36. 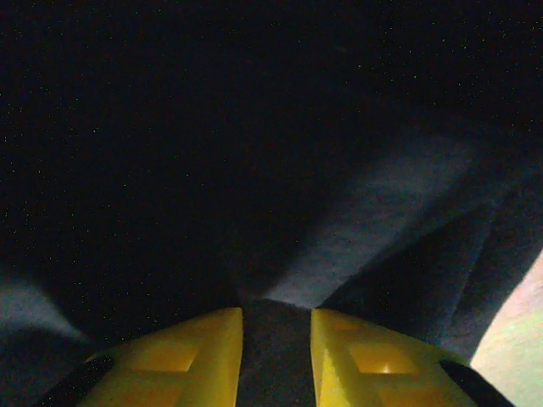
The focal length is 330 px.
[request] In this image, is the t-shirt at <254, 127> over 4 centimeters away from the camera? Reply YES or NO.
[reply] YES
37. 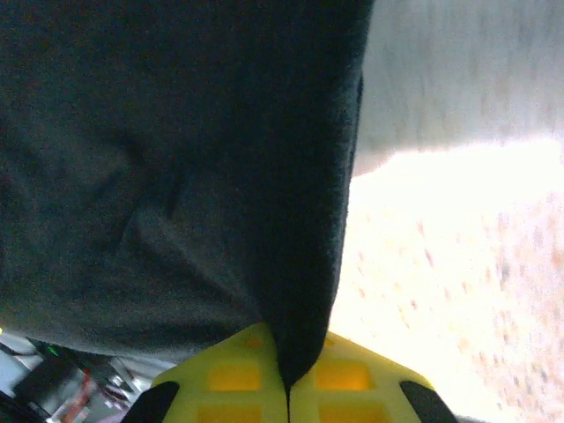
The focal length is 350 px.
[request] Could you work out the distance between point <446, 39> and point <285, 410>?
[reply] 10.0 centimeters
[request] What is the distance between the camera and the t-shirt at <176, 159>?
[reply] 15.4 centimeters
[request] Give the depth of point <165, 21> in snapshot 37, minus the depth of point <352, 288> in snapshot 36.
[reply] 3.2 centimeters
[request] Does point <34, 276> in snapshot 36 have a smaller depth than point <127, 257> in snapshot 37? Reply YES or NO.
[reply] YES
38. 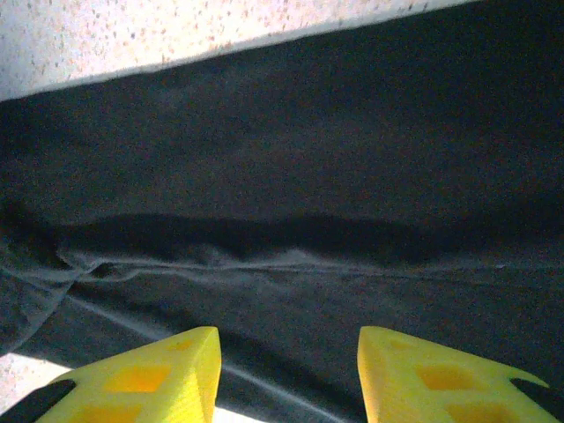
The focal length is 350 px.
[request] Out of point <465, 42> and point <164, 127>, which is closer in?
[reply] point <465, 42>
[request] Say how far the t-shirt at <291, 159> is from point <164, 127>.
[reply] 8.7 centimeters
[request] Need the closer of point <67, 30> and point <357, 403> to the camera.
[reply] point <357, 403>
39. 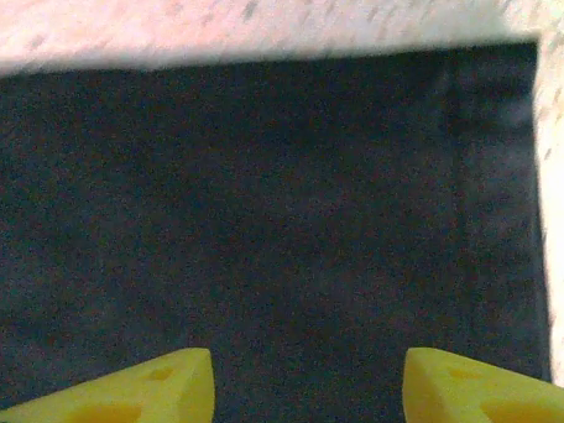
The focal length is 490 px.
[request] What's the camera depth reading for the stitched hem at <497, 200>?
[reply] 15.8 centimeters
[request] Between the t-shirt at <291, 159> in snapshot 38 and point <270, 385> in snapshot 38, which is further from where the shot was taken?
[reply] point <270, 385> in snapshot 38
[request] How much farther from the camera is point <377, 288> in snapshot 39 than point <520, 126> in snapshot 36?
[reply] 8.7 centimeters
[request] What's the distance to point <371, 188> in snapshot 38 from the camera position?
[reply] 17.6 centimeters
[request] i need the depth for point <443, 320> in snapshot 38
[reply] 17.5 centimeters
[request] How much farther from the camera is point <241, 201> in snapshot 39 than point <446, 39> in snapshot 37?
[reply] 6.7 centimeters
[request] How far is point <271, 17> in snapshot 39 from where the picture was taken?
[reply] 15.5 centimeters
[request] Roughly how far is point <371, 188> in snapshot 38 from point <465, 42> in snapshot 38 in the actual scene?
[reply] 7.6 centimeters
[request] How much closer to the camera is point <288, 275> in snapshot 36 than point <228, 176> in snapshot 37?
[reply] 6.0 centimeters
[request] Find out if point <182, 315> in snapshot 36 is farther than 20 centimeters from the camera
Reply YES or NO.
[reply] NO
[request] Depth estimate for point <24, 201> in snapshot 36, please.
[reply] 6.3 centimeters
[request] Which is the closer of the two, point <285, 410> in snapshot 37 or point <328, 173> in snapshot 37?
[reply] point <285, 410> in snapshot 37
